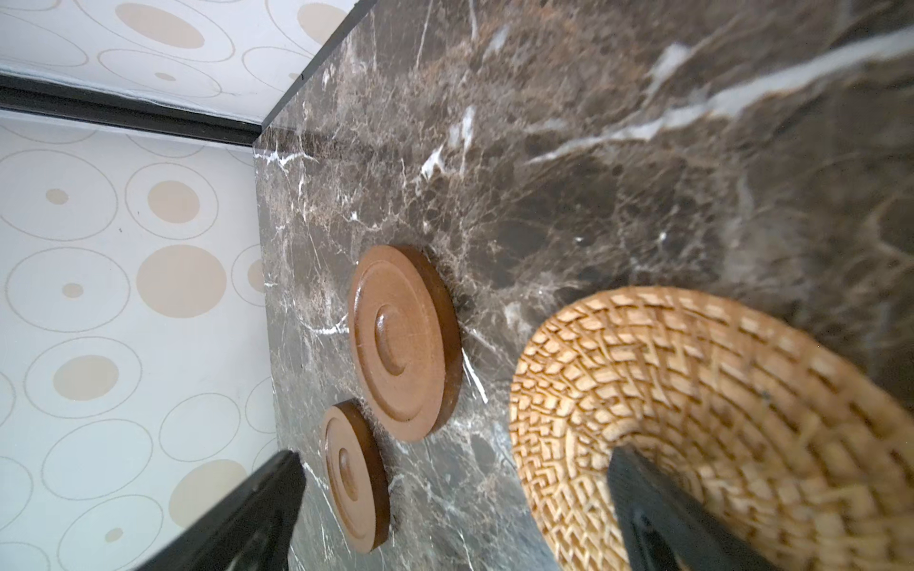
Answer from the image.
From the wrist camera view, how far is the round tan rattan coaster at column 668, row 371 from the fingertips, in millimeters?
I estimate 65 mm.

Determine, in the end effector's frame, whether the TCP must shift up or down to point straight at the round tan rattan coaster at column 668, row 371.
It's up.

